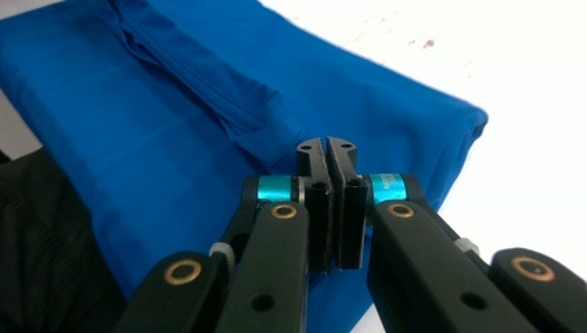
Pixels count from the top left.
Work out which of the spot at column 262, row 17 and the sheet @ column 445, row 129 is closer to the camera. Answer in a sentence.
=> Out of the spot at column 262, row 17 and the sheet @ column 445, row 129, closest to the camera is the sheet @ column 445, row 129.
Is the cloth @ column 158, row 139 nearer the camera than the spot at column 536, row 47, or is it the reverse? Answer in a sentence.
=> Comparing how far the cloth @ column 158, row 139 and the spot at column 536, row 47 are from the camera, the nearer is the cloth @ column 158, row 139.
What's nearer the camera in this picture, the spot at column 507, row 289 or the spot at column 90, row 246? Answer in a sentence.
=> Of the spot at column 507, row 289 and the spot at column 90, row 246, nearest the camera position is the spot at column 507, row 289.
